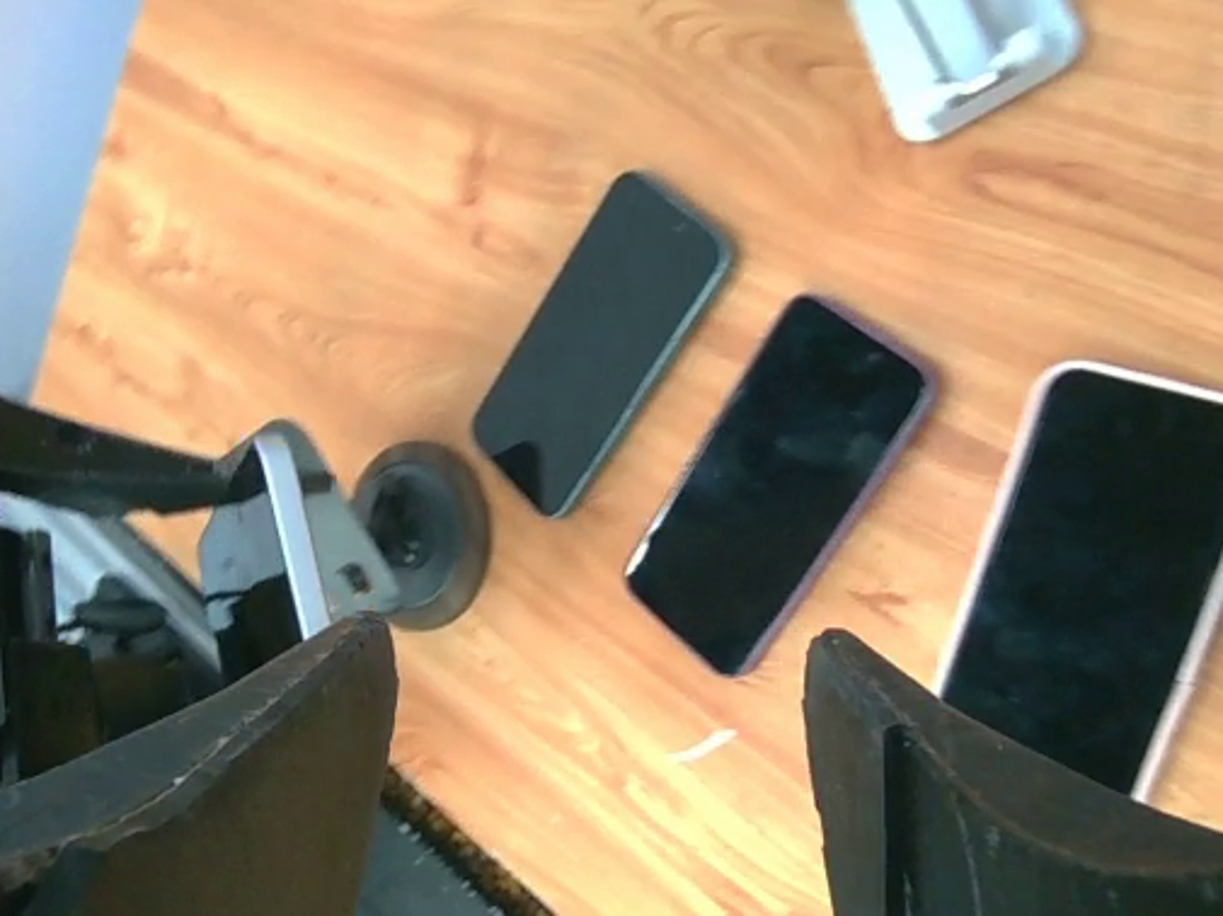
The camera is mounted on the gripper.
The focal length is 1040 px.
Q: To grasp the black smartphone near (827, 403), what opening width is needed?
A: 6.8 centimetres.
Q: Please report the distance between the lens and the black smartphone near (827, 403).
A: 39.7 centimetres.
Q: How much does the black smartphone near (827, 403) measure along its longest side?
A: 14.5 centimetres.
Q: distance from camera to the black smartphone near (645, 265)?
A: 44.1 centimetres.
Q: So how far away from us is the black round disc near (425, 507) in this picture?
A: 50.5 centimetres.
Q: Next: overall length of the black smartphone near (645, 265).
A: 14.6 centimetres.
